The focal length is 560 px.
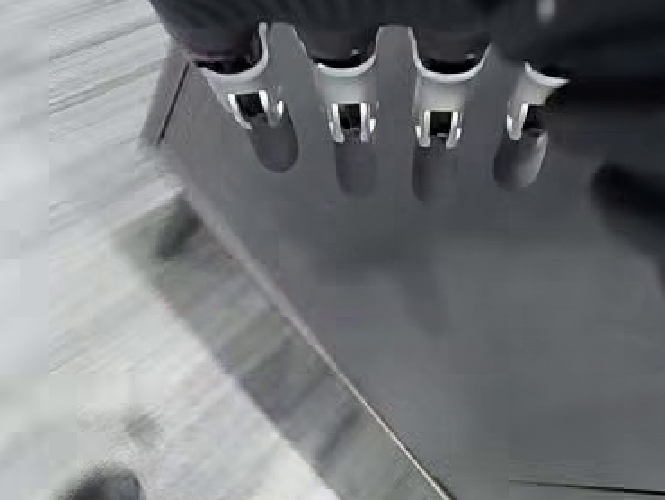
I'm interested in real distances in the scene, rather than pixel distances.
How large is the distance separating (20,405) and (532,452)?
0.503 metres

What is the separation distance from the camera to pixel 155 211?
28.54 inches

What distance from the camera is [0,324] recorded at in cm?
62.3

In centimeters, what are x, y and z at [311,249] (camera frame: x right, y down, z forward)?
(-1.7, 0.0, 49.6)

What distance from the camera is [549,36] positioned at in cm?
6.3

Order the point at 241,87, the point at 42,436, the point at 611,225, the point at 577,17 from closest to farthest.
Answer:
the point at 577,17
the point at 611,225
the point at 241,87
the point at 42,436

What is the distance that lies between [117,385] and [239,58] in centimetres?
59.4

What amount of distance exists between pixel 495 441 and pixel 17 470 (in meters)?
0.465

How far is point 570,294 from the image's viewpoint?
33.0 cm

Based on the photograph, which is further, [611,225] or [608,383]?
[608,383]

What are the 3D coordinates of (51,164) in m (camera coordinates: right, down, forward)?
(-0.315, -0.096, 0.690)

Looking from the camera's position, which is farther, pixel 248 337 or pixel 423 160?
pixel 248 337

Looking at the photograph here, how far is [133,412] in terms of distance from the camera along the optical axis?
2.128 feet

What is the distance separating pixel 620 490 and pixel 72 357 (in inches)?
21.69

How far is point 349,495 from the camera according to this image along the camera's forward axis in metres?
0.728

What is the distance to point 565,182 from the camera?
28.7 centimetres

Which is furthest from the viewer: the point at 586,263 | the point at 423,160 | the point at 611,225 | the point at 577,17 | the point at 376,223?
the point at 376,223

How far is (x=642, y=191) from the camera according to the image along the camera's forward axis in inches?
2.72

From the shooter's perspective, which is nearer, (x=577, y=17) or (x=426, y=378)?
(x=577, y=17)

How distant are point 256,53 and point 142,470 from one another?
60.8 cm

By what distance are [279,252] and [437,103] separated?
397 millimetres

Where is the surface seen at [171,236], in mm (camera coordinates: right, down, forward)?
(-194, -16, 723)

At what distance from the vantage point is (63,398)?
626 millimetres
